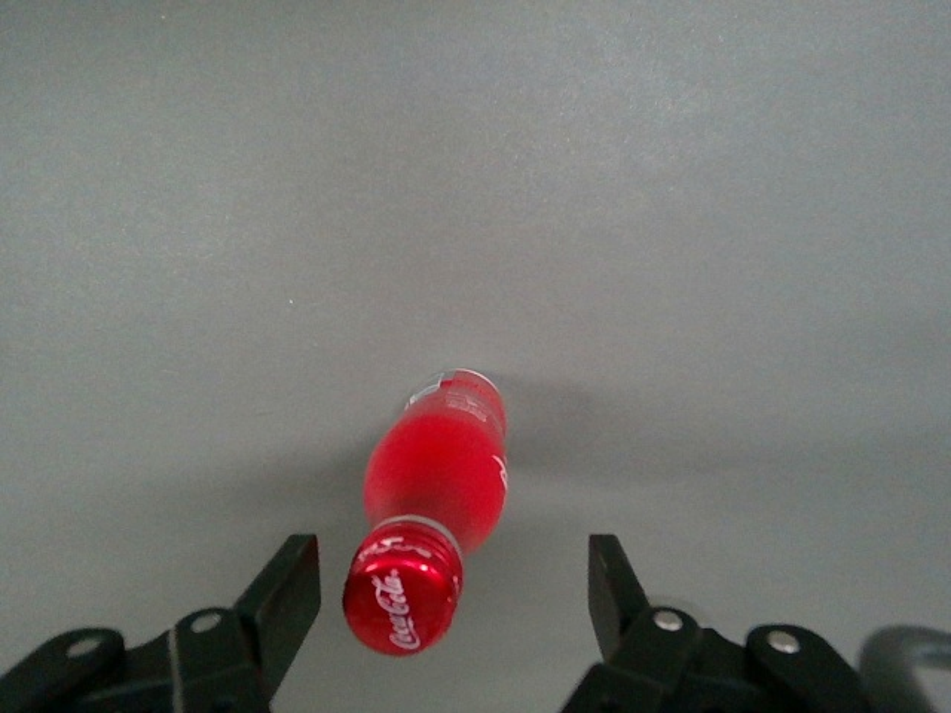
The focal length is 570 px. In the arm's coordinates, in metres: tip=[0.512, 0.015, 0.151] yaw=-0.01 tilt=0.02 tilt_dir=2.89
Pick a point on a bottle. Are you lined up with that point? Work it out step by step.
Bottle: at (433, 489)
Spot straight below the gripper: (446, 553)
Error right in the image ≈ -0.004 m
Error up in the image ≈ 0.015 m
Image right, in the arm's axes = (cos(yaw), sin(yaw)) = (cos(-0.01), sin(-0.01)) = (1.000, -0.010)
Image up, in the arm's axes = (-sin(yaw), cos(yaw)) = (0.010, 1.000)
Move = error right * image right + error up * image up = -0.004 * (1.000, -0.010) + 0.015 * (0.010, 1.000) = (-0.004, 0.015) m
New position = tip + move = (0.512, 0.015) + (-0.004, 0.015) = (0.508, 0.030) m
Distance to move = sqrt((-0.004)^2 + 0.015^2) = 0.016 m
Lined up (within 0.02 m)? 0.016 < 0.02, so yes
